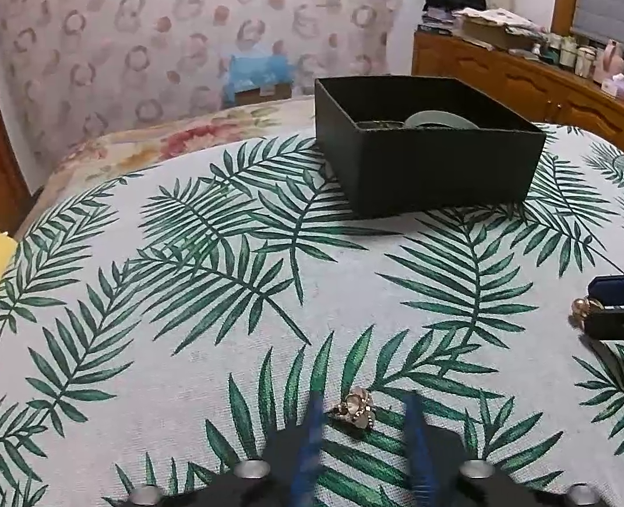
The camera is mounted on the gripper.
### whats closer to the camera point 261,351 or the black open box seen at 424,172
point 261,351

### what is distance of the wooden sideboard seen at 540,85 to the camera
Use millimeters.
1195 millimeters

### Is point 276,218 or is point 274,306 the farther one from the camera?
point 276,218

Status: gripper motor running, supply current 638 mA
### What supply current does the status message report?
The reported supply current is 638 mA.

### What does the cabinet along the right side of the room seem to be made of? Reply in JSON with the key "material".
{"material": "wood"}

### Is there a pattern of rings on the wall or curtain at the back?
Yes, there is.

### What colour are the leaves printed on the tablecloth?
Dark green

